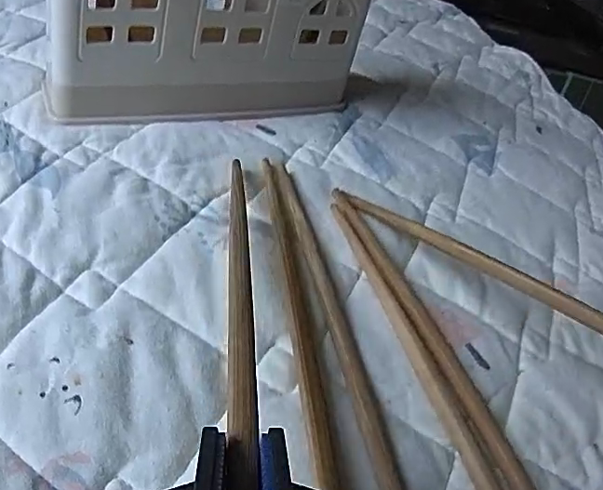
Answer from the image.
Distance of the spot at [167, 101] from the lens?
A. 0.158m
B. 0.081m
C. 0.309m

C. 0.309m

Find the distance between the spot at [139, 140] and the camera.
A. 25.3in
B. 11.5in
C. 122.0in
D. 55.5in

B. 11.5in

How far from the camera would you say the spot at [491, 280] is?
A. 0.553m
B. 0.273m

B. 0.273m

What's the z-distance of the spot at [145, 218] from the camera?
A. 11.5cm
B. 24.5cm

B. 24.5cm

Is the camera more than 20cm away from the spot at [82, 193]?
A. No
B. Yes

B. Yes

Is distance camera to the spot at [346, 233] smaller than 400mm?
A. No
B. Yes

B. Yes

